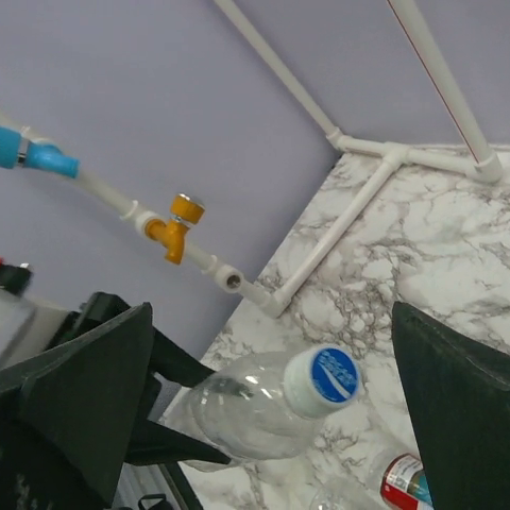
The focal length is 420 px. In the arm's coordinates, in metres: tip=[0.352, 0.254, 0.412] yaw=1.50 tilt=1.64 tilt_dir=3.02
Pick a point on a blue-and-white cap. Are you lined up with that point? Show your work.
Blue-and-white cap: at (322, 379)
Spot straight below the gripper: (354, 379)
Offset right in the picture ≈ -0.010 m
Offset up in the picture ≈ -0.001 m
Picture right, in the arm's axes = (cos(yaw), sin(yaw)) = (cos(1.50), sin(1.50)) = (0.071, 0.997)
Picture up, in the arm's axes = (-sin(yaw), cos(yaw)) = (-0.997, 0.071)
Move = offset right × picture right + offset up × picture up = -0.010 × (0.071, 0.997) + (-0.001) × (-0.997, 0.071) = (0.000, -0.010) m
New position = tip + move = (0.352, 0.254) + (0.000, -0.010) = (0.352, 0.244) m
Distance to move = √(0.000² + (-0.010)²) = 0.010 m
Lined up (within 0.02 m)? 0.010 < 0.02, so yes
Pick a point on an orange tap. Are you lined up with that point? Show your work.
Orange tap: at (169, 233)
Spot straight below the gripper: (354, 379)
Offset right in the picture ≈ -0.234 m
Offset up in the picture ≈ 0.282 m
Picture right, in the arm's axes = (cos(yaw), sin(yaw)) = (cos(1.50), sin(1.50)) = (0.071, 0.997)
Picture up, in the arm's axes = (-sin(yaw), cos(yaw)) = (-0.997, 0.071)
Move = offset right × picture right + offset up × picture up = -0.234 × (0.071, 0.997) + 0.282 × (-0.997, 0.071) = (-0.298, -0.213) m
New position = tip + move = (0.352, 0.254) + (-0.298, -0.213) = (0.054, 0.041) m
Distance to move = √((-0.298)² + (-0.213)²) = 0.366 m
Lined up (within 0.02 m)? 0.366 ≥ 0.02, so no
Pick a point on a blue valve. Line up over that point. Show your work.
Blue valve: at (3, 148)
Spot straight below the gripper: (354, 379)
Offset right in the picture ≈ -0.248 m
Offset up in the picture ≈ 0.248 m
Picture right, in the arm's axes = (cos(yaw), sin(yaw)) = (cos(1.50), sin(1.50)) = (0.071, 0.997)
Picture up, in the arm's axes = (-sin(yaw), cos(yaw)) = (-0.997, 0.071)
Move = offset right × picture right + offset up × picture up = -0.248 × (0.071, 0.997) + 0.248 × (-0.997, 0.071) = (-0.265, -0.230) m
New position = tip + move = (0.352, 0.254) + (-0.265, -0.230) = (0.087, 0.024) m
Distance to move = √((-0.265)² + (-0.230)²) = 0.351 m
Already lined up (within 0.02 m)? 0.351 ≥ 0.02, so no
